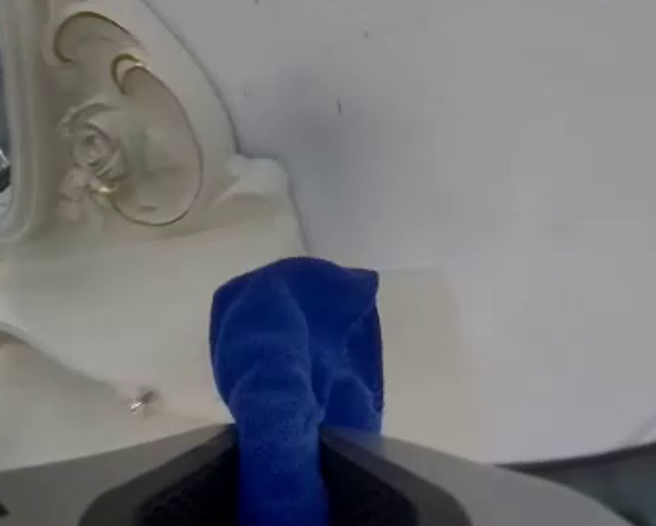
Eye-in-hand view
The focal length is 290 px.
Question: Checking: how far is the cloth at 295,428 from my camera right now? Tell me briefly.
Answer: Maybe 7.1 centimeters.

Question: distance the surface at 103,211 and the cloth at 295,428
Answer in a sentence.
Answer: That's roughly 28.4 centimeters.

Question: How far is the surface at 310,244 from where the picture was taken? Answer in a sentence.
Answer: Its depth is about 26.3 centimeters.

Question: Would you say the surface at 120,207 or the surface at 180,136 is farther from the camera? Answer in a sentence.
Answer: The surface at 120,207 lies farther out.

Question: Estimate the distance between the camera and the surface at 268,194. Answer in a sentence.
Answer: It's about 21.9 centimeters away.

